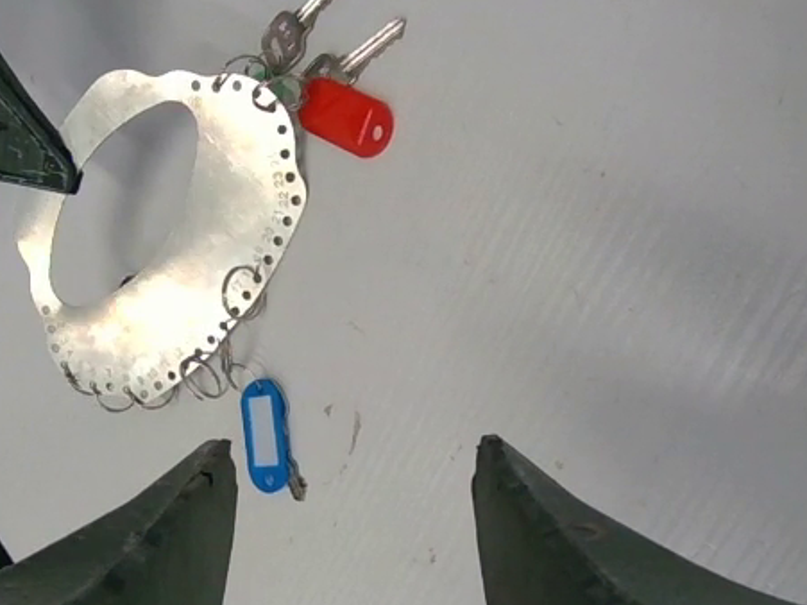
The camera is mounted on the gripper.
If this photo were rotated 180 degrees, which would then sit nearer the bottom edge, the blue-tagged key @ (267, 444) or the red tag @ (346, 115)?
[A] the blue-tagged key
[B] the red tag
[B]
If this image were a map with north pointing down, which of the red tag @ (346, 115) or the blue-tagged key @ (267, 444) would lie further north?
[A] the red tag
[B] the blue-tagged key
[B]
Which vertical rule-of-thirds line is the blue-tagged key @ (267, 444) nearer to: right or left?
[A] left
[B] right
[A]
